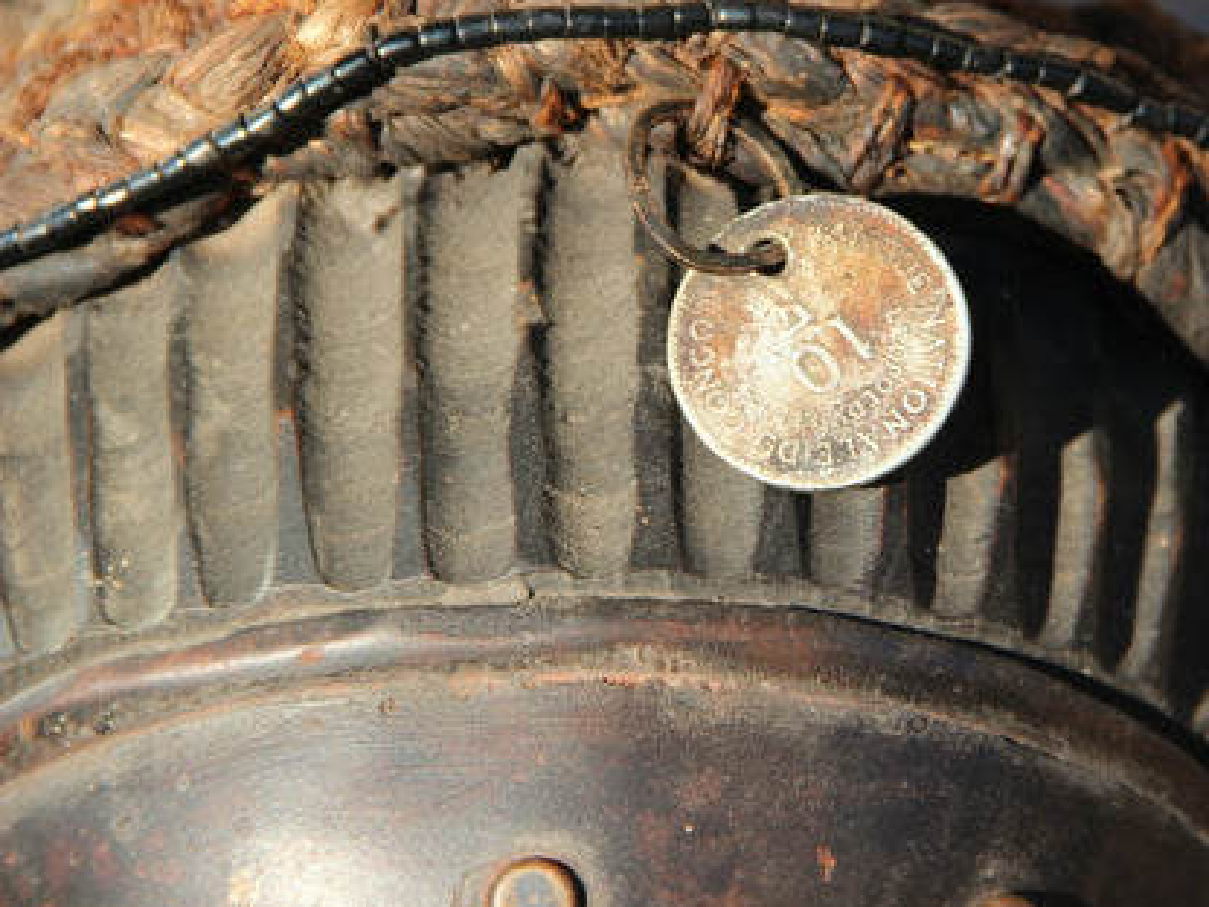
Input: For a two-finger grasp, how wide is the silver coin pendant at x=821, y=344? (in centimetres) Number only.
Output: 3.0
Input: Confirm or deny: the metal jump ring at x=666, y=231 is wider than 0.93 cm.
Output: Yes
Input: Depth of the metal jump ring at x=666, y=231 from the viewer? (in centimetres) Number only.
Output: 27.5
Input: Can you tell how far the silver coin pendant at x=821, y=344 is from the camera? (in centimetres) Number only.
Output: 27.5
